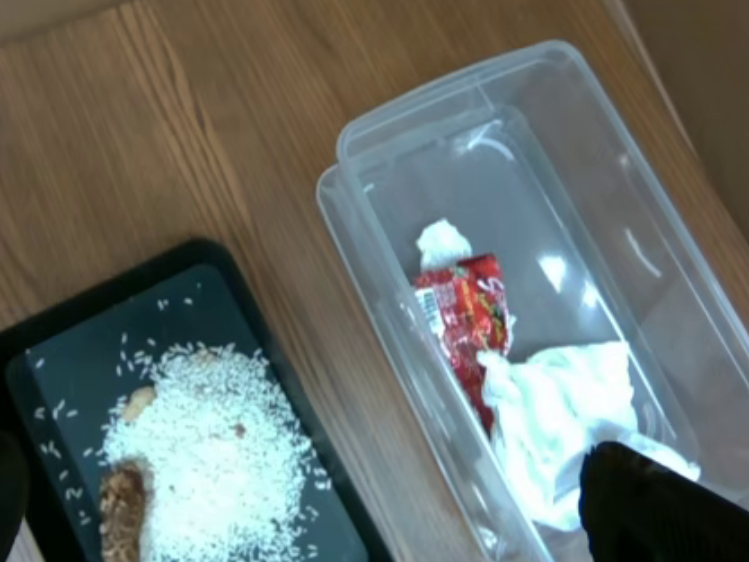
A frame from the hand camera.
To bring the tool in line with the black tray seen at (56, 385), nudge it left.
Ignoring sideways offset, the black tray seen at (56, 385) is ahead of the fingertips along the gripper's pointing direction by 25 cm.
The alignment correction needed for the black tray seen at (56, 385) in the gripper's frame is 17 cm left and 18 cm down.
